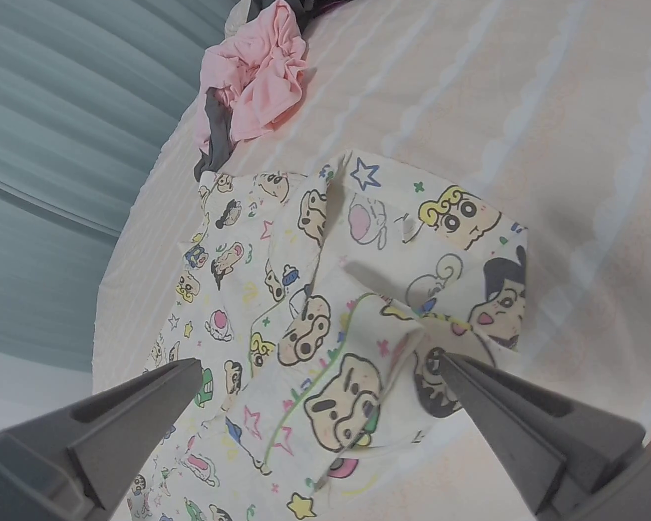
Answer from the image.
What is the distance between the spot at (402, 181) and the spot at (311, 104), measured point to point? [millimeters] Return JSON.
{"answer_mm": 195}
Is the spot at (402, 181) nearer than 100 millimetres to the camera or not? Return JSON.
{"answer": false}
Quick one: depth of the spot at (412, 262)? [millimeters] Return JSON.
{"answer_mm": 163}
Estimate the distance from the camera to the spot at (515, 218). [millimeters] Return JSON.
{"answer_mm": 128}
